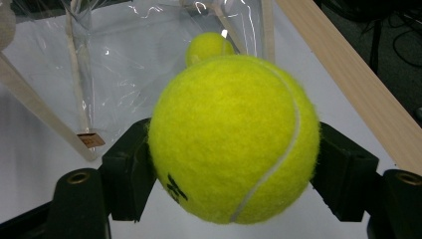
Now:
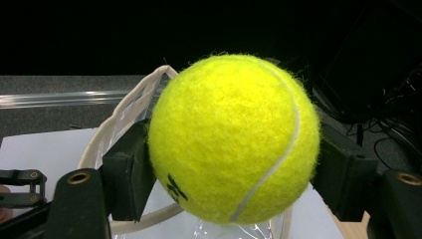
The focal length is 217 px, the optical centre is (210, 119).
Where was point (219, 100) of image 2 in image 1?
moved
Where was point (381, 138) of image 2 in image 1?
[402, 33]
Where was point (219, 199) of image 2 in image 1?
moved
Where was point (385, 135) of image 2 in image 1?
[407, 29]
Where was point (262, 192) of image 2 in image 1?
moved
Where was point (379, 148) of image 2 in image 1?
[399, 44]
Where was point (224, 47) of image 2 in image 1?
out of view
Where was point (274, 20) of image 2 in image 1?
out of view
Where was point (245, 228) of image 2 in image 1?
hidden
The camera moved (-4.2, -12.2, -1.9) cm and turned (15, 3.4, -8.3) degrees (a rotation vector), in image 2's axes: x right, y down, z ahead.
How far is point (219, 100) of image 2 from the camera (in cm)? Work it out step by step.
Match in image 1: it moved, so can't triangulate
Depth ≈ 6.2 cm
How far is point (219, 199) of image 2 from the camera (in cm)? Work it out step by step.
Match in image 1: it moved, so can't triangulate
Depth ≈ 6.5 cm
